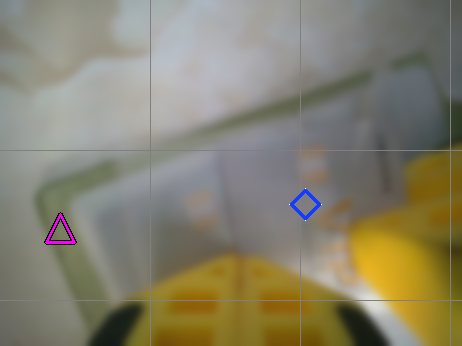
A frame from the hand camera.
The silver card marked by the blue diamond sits 2.9 cm from the gripper's fingertips.
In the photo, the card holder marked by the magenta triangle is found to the left of the gripper.
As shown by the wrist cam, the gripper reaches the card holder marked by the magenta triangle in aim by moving up.
